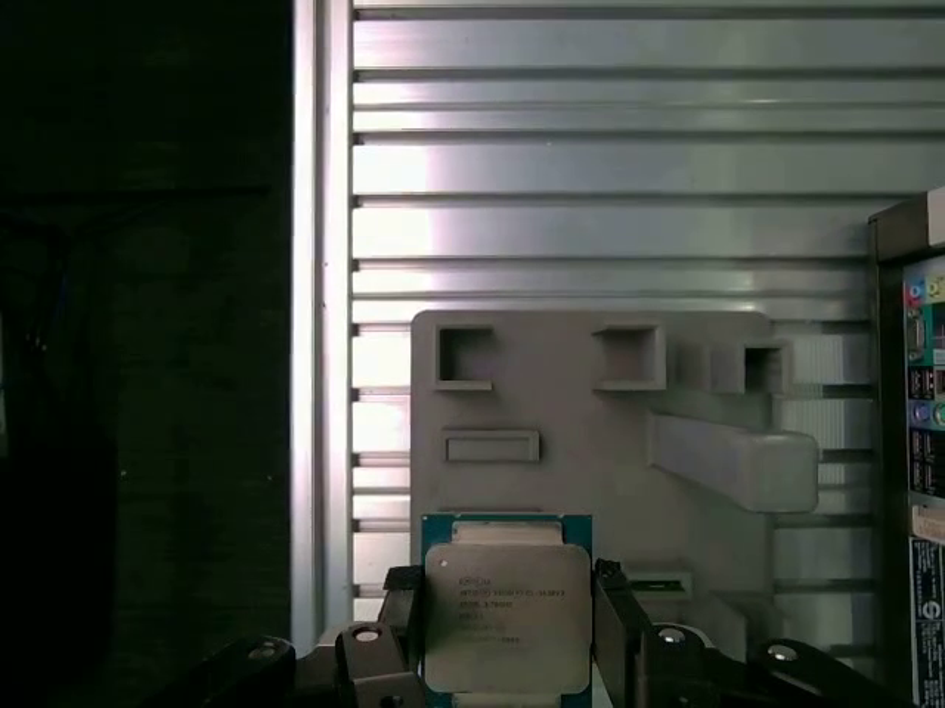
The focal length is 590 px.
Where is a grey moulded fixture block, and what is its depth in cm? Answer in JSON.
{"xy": [765, 471], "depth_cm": 21.2}
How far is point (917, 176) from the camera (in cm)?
36.0
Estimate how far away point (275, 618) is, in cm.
116.1
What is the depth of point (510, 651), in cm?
14.9
